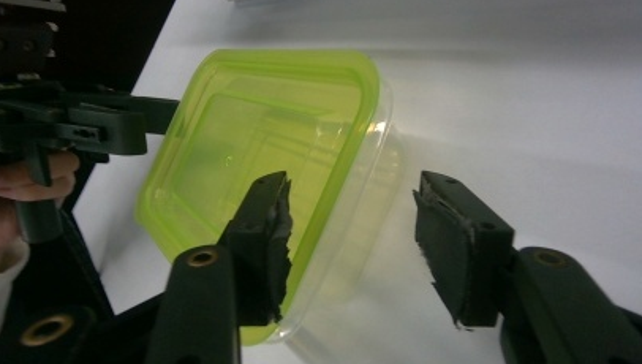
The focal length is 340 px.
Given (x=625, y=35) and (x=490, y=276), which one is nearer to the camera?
(x=490, y=276)

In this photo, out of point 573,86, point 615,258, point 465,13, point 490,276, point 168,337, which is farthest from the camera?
point 465,13

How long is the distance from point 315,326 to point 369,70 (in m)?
0.12

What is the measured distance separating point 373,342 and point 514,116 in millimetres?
105

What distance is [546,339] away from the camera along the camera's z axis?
0.178 ft

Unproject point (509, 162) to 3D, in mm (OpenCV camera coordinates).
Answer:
(70, -7, 126)

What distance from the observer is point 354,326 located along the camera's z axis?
14.8 centimetres

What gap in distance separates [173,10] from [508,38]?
44.4 cm

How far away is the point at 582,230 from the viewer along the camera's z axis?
0.348 ft

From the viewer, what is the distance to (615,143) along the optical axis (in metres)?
0.11

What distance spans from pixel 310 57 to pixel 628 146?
0.385ft

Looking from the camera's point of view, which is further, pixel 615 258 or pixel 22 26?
pixel 22 26

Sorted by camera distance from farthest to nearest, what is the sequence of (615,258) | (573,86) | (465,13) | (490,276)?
(465,13) > (573,86) > (615,258) > (490,276)

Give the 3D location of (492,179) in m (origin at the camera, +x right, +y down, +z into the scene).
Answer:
(0.065, -0.001, 0.128)

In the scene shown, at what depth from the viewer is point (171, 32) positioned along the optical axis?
0.43m

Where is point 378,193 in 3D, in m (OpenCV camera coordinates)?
(0.027, 0.005, 0.160)

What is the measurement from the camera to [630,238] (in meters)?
0.10

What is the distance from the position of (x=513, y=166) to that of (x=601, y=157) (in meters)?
0.03

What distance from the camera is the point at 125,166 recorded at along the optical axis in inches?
15.26

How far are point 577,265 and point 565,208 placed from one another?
0.06 meters

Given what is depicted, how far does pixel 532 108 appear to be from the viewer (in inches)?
4.96

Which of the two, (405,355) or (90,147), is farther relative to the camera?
(90,147)

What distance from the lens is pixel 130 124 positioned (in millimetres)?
187
